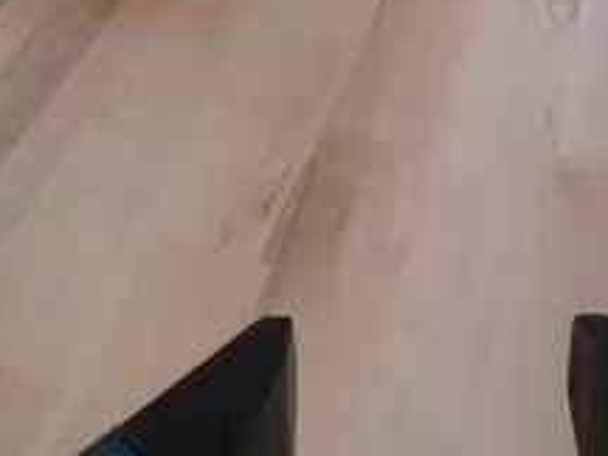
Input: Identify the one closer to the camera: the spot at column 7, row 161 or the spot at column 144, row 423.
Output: The spot at column 144, row 423.
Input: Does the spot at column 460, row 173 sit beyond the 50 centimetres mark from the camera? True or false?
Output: False.
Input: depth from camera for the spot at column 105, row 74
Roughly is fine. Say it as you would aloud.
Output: Thirty-nine centimetres.
